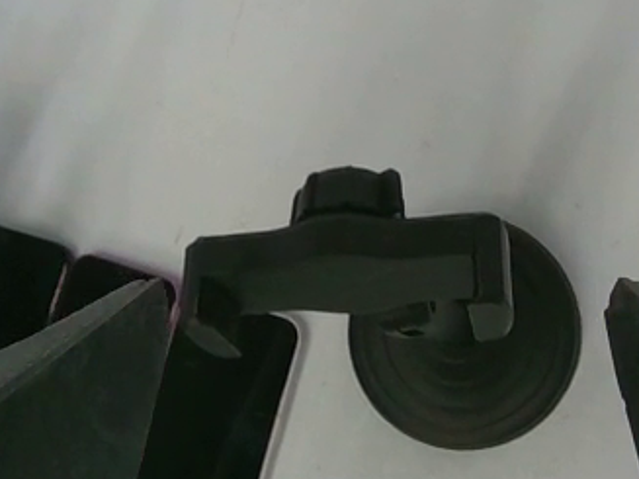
In camera coordinates, point <260, 161> has a depth of 0.423 m.
From the lens, point <200, 53> is about 0.447 m away.
As far as I can tell, point <477, 210> is 0.381 m from the camera.
The z-distance from the camera to point <595, 24> is 0.378 m.
The distance between the lens and point <75, 331> is 0.117 m.
The z-distance from the camera to point <366, 96> is 0.411 m.
